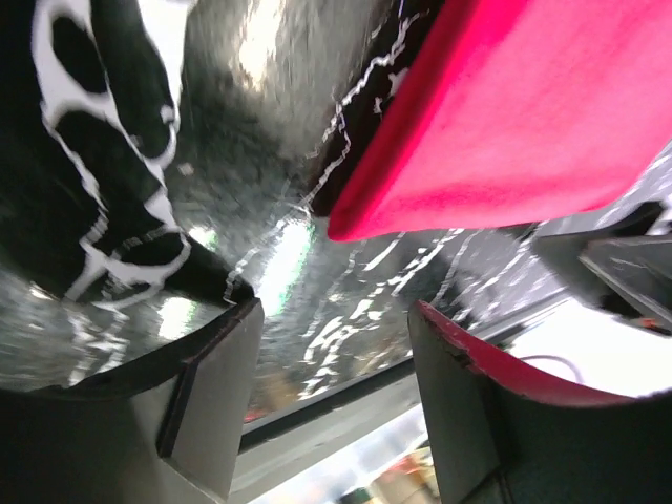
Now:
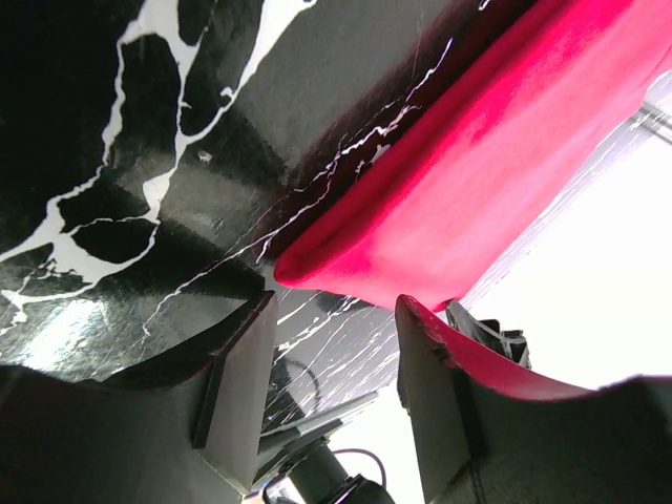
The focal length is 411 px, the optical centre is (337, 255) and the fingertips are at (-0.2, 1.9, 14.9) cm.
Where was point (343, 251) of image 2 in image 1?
[377, 202]
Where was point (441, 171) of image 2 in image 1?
[467, 85]
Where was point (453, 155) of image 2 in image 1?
[475, 62]
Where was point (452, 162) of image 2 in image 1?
[477, 69]
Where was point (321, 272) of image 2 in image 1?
[368, 223]
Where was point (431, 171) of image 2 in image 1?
[448, 94]
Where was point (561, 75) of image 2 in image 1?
out of view
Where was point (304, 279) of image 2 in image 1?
[352, 234]
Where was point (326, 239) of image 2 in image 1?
[360, 193]
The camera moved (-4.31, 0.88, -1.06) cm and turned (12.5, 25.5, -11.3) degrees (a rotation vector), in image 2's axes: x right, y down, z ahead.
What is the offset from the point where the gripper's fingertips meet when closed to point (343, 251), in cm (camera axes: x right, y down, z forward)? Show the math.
In image 1: (377, 202)
Lens distortion: small
Corrected for the turn = (377, 202) rotated by (-12.5, -25.5, 11.3) degrees = (190, 283)
Parallax in x = 190 - 343 = -153 px
Pixels from centre = 190 - 337 = -147 px
Depth = (focal length × move right - pixels from centre × move ahead) / parallax = (411 × (-4.31) - (-147) × (-1.06)) / (-153) = (-1771.41 - 155.82) / (-153) = -1927.23 / (-153) = 12.6 cm
Right of the camera = (x - centre x) × depth / focal length = (343 - 337) × 12.6 / 411 = 0.2 cm
Down from the camera = (y - centre y) × depth / focal length = (251 - 255) × 12.6 / 411 = -0.1 cm
Offset = (right, down, depth) - fingertips = (0.2, -0.1, 12.6) - (-0.2, 1.9, 14.9) = (0.4, -2.0, -2.3) cm
Between the fingers? no
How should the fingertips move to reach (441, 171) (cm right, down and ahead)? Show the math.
In image 1: (467, 85)
Lens distortion: small
Corrected for the turn = (467, 85) rotated by (-12.5, -25.5, 11.3) degrees = (297, 197)
Parallax in x = 297 - 441 = -144 px
Pixels from centre = 297 - 337 = -40 px
Depth = (focal length × move right - pixels from centre × move ahead) / parallax = (411 × (-4.31) - (-40) × (-1.06)) / (-144) = (-1771.41 - 42.4) / (-144) = -1813.81 / (-144) = 12.6 cm
Right of the camera = (x - centre x) × depth / focal length = (441 - 337) × 12.6 / 411 = 3.2 cm
Down from the camera = (y - centre y) × depth / focal length = (171 - 255) × 12.6 / 411 = -2.6 cm
Offset = (right, down, depth) - fingertips = (3.2, -2.6, 12.6) - (-0.2, 1.9, 14.9) = (3.4, -4.5, -2.3) cm
Between the fingers? no
